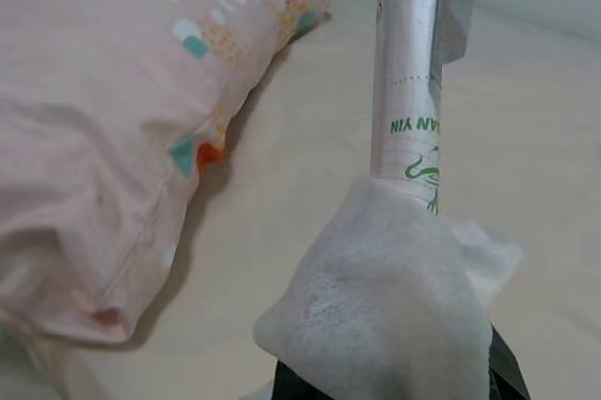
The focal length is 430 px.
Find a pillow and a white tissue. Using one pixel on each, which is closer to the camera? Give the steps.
Pillow: at (131, 63), depth ≈ 33.6 cm
White tissue: at (378, 321), depth ≈ 6.5 cm
Compare the depths: 6.5 < 33.6
Closer to the camera: white tissue
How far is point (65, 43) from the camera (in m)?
0.325
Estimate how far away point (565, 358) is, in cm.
30.3
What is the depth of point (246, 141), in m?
0.481
